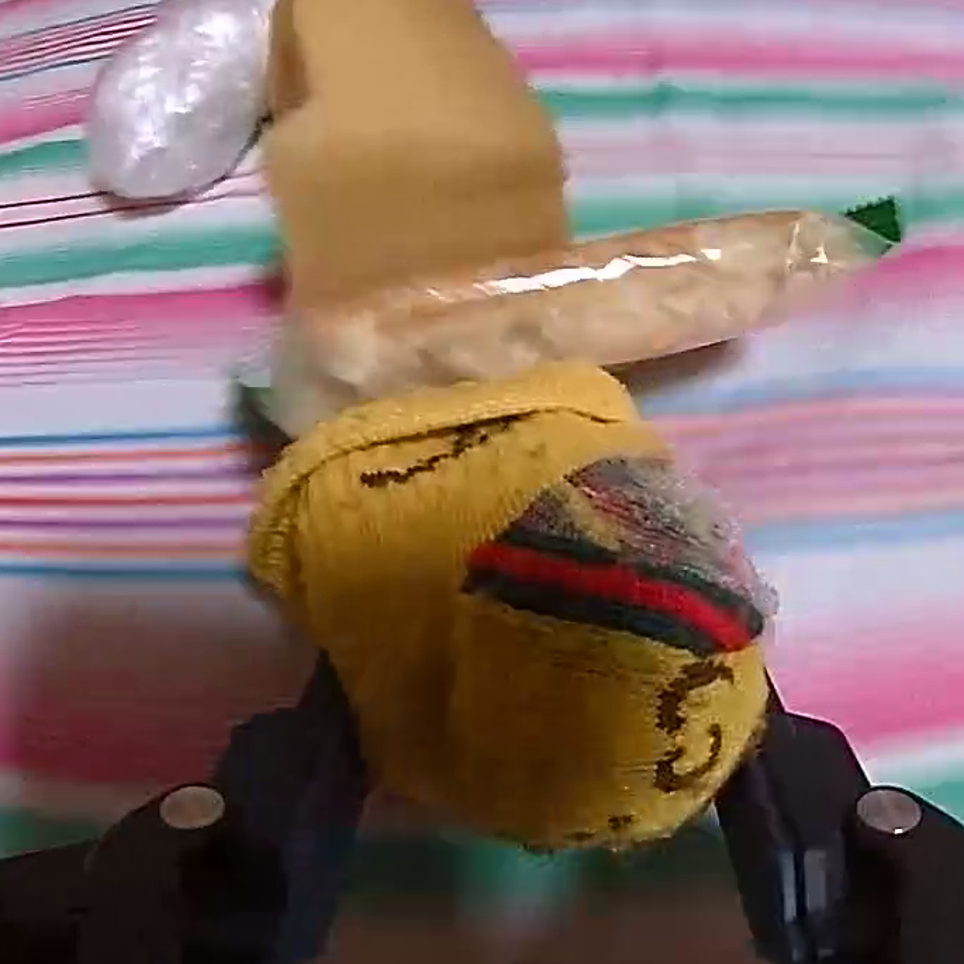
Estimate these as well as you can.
What does the yellow sock measure across?
A: 1.2 inches B: 0.8 inches C: 2.6 inches D: 1.8 inches
D
What depth would a depth sensor at the camera report for the yellow sock?
A: 3.3 inches B: 6.6 inches C: 13.3 inches D: 26.8 inches
A
